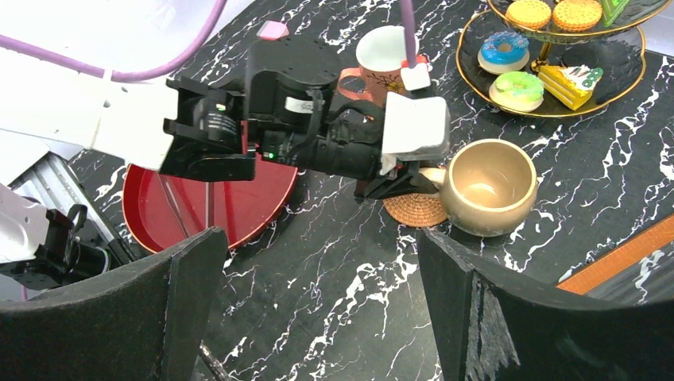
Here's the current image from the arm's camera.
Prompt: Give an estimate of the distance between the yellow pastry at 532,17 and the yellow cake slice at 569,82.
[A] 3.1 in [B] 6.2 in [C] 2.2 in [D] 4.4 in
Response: D

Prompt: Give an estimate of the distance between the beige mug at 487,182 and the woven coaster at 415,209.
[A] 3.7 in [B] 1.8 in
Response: A

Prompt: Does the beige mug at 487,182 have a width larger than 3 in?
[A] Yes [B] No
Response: A

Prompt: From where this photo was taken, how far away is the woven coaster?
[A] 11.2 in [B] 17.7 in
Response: B

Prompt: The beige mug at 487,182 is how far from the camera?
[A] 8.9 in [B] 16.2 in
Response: B

